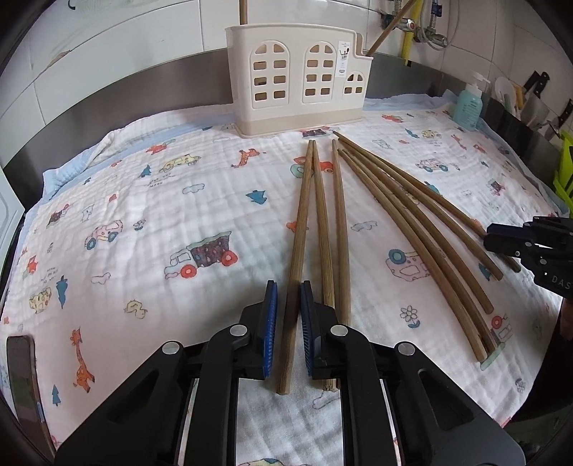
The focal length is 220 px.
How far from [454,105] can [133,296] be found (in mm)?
744

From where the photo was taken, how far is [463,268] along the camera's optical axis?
13.1 centimetres

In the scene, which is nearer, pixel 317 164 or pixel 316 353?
pixel 316 353

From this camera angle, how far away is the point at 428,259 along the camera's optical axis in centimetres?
13.7

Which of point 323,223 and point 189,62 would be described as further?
point 189,62

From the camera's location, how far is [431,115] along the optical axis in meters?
0.37

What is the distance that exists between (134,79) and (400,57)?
0.57 m

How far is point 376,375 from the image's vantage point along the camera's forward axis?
0.170ft

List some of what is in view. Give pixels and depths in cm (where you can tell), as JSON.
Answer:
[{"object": "cream utensil holder", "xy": [297, 79], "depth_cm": 21.1}, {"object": "teal soap bottle", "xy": [467, 104]}, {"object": "printed cloth", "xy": [143, 222], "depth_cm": 16.2}, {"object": "green rack", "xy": [563, 172]}]

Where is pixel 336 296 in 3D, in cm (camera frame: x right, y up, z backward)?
(2.9, -3.9, -12.7)

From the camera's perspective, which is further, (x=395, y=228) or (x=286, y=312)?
(x=395, y=228)

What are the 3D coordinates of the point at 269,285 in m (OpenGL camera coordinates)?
(-0.011, -0.029, -0.117)

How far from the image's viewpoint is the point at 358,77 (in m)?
0.24

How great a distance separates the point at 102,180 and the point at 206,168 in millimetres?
162

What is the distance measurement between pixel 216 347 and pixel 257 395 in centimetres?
4.8

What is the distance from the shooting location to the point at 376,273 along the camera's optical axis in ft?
0.45

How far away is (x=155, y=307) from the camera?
116 mm

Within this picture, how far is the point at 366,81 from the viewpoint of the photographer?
0.821 feet
